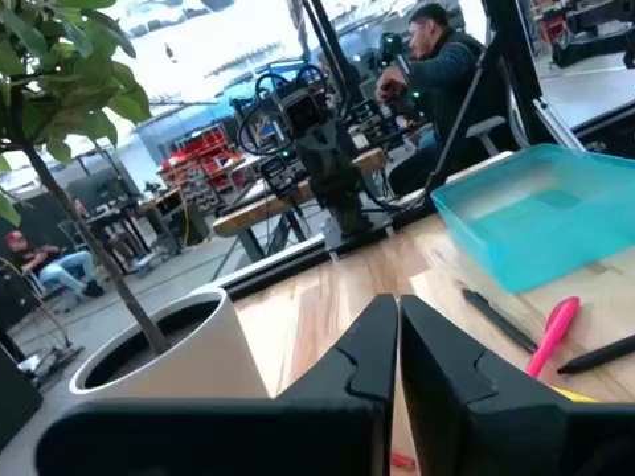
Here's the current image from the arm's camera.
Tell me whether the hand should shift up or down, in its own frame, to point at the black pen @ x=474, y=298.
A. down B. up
A.
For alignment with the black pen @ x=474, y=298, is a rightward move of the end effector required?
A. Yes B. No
A.
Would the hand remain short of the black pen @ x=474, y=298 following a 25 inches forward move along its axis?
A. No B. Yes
A.
